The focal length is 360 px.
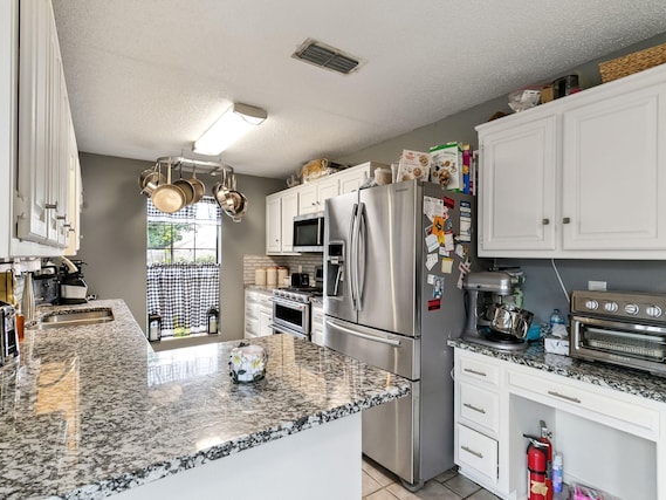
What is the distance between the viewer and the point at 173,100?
2571 millimetres

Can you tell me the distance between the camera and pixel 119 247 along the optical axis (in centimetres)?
412

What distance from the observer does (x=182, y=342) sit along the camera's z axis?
14.9 feet

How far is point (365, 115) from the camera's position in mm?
2931

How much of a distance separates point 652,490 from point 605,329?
927 millimetres

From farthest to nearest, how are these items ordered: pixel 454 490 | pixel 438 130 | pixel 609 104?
pixel 438 130 → pixel 454 490 → pixel 609 104

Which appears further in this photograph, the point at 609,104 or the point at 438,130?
the point at 438,130

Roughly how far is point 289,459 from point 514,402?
58.8 inches

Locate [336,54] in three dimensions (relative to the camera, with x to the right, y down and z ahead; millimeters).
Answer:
(17, -1101, 2027)

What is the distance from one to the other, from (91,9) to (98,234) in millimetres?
2993

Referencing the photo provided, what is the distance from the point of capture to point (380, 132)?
11.1 feet

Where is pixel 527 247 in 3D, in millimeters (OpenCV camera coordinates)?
(1129, -14, 2139)

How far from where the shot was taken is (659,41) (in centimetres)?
192

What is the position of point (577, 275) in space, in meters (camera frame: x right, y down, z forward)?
(1.45, 0.15, 2.19)

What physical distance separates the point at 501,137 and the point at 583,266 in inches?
35.7

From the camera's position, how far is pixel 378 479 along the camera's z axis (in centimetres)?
229

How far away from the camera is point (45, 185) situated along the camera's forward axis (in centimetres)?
99

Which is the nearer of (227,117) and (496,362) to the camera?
(496,362)

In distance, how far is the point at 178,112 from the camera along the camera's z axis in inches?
110

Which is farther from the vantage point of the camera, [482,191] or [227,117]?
[227,117]

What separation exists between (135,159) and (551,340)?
4.47 metres

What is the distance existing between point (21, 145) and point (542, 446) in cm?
259

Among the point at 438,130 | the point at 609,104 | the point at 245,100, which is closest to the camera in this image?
the point at 609,104
